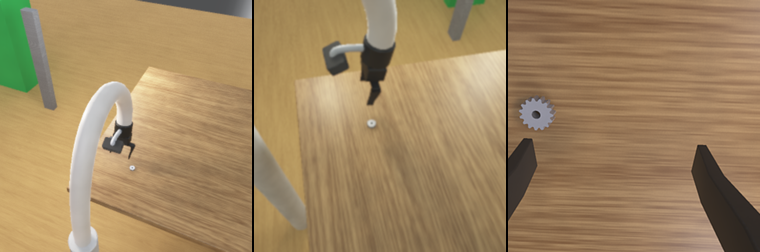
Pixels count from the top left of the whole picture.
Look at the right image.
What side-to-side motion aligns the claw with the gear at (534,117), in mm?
left by 55

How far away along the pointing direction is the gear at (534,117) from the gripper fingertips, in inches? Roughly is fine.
2

